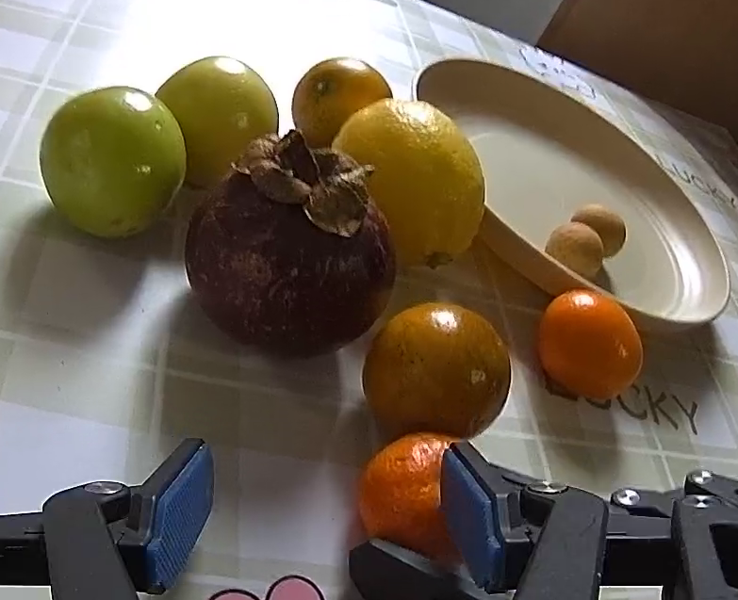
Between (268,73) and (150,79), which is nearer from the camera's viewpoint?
(150,79)

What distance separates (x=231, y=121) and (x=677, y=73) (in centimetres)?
62.7

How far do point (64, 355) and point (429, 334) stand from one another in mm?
101

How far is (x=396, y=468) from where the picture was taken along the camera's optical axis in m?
0.17

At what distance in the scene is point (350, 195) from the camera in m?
0.18

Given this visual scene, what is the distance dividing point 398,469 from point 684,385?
0.633 ft

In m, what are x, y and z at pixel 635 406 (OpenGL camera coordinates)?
(0.111, -0.044, -0.279)

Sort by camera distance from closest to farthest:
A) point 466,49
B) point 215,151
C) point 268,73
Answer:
point 215,151 → point 268,73 → point 466,49

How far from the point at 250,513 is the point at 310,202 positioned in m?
0.08

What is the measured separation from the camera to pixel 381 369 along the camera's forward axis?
0.645 ft

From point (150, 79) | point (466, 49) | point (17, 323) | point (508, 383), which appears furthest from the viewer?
point (466, 49)

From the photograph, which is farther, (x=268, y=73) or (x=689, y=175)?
(x=689, y=175)

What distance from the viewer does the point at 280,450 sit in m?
0.19

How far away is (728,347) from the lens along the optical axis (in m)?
0.35

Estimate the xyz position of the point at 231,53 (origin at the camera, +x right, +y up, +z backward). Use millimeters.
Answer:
(-67, 122, -330)

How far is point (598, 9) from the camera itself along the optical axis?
0.68m

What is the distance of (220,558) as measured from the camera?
16.3 centimetres

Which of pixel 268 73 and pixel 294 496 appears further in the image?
pixel 268 73

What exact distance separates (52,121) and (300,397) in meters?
0.11

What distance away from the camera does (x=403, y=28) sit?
449 mm

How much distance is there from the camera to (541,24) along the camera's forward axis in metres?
1.34

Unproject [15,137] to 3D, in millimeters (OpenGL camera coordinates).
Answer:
(-126, 59, -228)

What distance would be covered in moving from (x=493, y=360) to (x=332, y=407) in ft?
0.16
